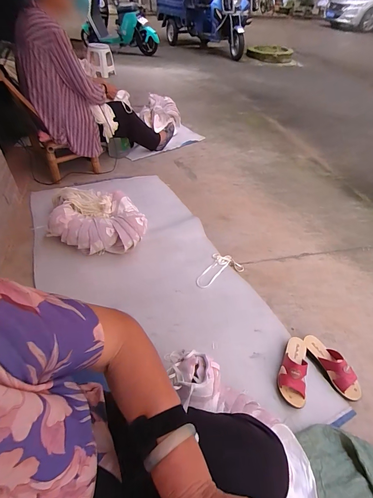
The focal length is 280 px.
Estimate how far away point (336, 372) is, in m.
0.916
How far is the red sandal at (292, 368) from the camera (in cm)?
93.0
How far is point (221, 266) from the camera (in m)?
1.258
